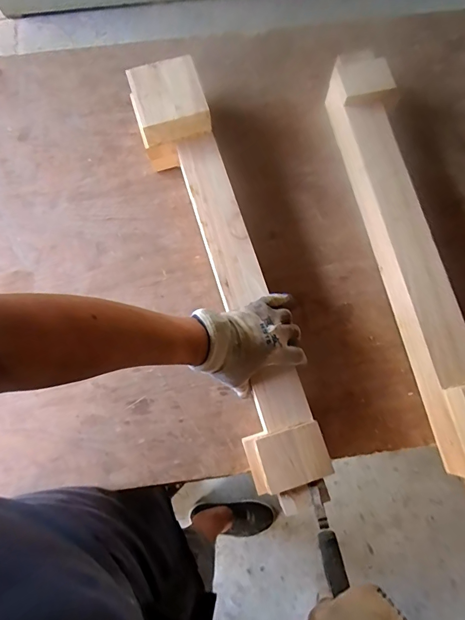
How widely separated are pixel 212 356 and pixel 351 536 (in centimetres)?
105.9

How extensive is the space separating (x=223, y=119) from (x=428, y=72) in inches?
15.57

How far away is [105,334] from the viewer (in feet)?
1.104

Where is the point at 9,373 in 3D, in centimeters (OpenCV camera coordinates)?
(-17.4, 4.9, 29.0)

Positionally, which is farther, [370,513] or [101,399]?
[370,513]

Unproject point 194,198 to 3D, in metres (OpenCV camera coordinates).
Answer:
(-0.060, -0.175, 0.585)

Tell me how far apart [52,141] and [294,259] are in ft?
1.603

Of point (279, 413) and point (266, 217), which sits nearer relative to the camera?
point (279, 413)

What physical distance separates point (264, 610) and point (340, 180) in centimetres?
123.0

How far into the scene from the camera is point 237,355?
474mm

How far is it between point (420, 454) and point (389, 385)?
81.9 centimetres

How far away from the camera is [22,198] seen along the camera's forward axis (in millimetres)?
657

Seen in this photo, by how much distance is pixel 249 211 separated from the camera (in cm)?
62.8

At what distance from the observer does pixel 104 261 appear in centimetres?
63.1

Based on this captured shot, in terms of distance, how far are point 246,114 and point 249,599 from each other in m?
1.320

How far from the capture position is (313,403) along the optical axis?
0.580 m

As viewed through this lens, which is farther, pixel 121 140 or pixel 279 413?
pixel 121 140

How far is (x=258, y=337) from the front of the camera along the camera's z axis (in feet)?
1.570

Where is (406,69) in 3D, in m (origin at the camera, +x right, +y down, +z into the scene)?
(0.318, -0.439, 0.680)

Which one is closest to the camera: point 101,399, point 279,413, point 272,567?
point 279,413

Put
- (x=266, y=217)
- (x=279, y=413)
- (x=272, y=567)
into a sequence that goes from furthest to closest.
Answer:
(x=272, y=567) → (x=266, y=217) → (x=279, y=413)

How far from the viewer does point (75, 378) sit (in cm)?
35.3

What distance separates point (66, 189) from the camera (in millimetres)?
656
